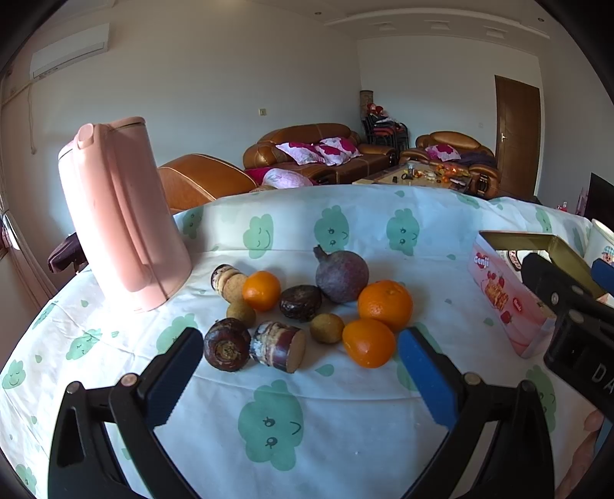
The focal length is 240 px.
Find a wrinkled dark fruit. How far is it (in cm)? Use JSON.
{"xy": [300, 302], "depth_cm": 19.0}
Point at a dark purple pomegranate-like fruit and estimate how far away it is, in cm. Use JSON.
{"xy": [342, 275], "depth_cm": 19.6}
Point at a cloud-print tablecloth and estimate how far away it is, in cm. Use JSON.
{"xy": [276, 426], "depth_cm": 12.4}
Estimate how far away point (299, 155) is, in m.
2.166
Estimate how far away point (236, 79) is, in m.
1.936
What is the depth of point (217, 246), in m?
0.316
